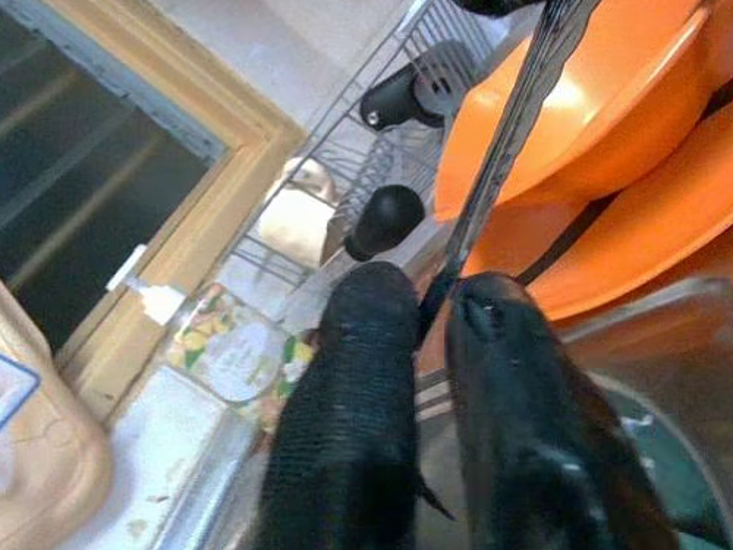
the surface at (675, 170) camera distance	10.2 in
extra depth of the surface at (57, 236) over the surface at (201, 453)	4.1 in
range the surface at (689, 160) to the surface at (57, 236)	24.7 in
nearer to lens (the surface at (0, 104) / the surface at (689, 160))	the surface at (689, 160)
